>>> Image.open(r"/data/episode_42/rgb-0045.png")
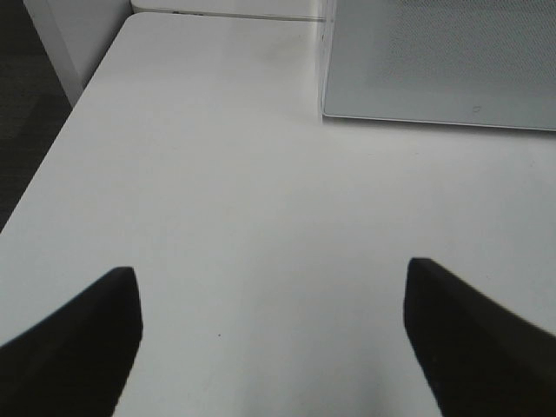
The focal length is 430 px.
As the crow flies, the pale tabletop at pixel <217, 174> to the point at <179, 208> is 62 mm.
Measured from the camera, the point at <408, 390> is 344 mm away.
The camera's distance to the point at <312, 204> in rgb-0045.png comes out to 465 mm.
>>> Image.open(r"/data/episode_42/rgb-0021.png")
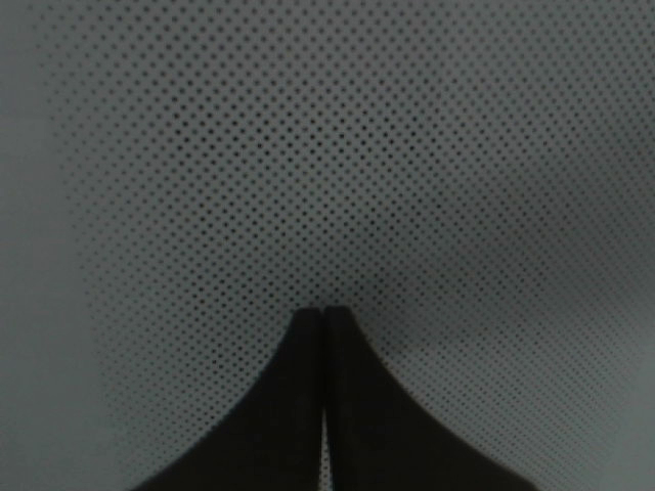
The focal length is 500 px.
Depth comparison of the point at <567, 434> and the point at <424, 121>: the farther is the point at <567, 434>.
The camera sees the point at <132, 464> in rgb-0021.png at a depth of 140 mm.
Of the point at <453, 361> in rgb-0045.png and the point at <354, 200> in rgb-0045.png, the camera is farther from the point at <354, 200> in rgb-0045.png.
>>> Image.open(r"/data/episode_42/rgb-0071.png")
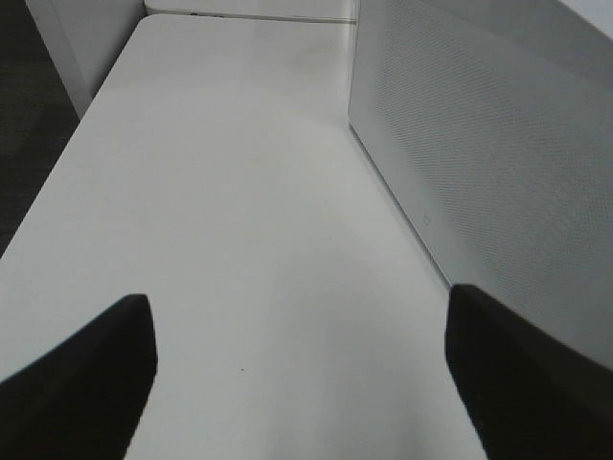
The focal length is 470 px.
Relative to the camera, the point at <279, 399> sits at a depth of 340 mm.
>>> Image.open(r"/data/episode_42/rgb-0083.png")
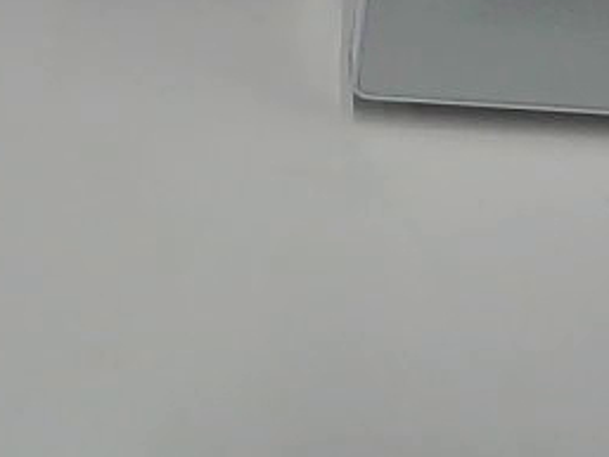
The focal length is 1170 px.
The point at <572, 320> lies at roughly 478 mm from the camera.
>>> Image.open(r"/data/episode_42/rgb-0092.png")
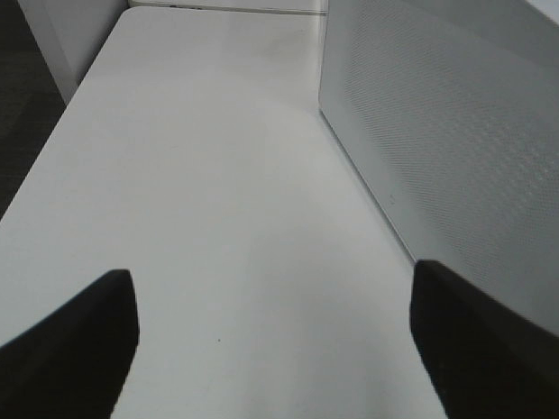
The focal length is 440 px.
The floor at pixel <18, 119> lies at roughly 1510 mm from the camera.
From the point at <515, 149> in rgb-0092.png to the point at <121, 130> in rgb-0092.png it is 418 mm.
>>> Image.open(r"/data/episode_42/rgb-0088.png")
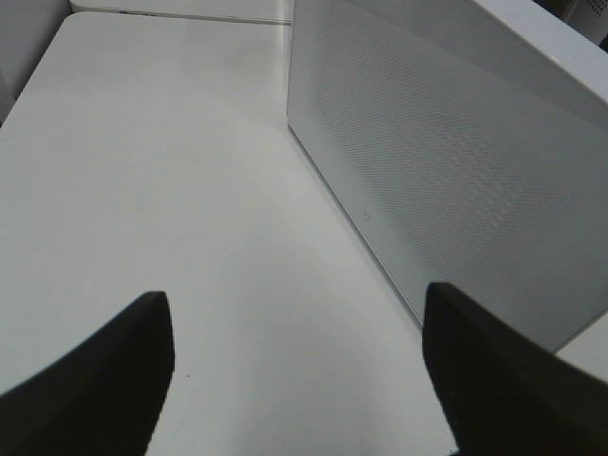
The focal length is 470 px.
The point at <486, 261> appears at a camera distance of 290 mm.
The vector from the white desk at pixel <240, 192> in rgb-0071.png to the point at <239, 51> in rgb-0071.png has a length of 265 mm.
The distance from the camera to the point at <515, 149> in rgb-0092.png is 246 mm.
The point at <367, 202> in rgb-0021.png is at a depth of 120 mm.
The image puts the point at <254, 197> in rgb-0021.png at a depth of 117 mm.
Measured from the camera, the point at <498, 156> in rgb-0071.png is 292 mm away.
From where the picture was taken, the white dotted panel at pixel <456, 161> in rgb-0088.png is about 290 mm away.
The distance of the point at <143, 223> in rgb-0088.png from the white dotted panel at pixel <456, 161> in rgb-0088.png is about 301 mm.
